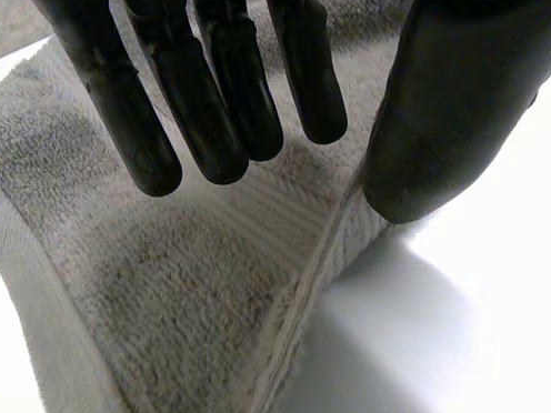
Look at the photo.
pixel (506, 180) vs pixel (521, 315) closest	pixel (521, 315)
line length pixel (506, 180) to pixel (521, 315) (cm)	8
viewer distance to pixel (394, 325) (cm)	21
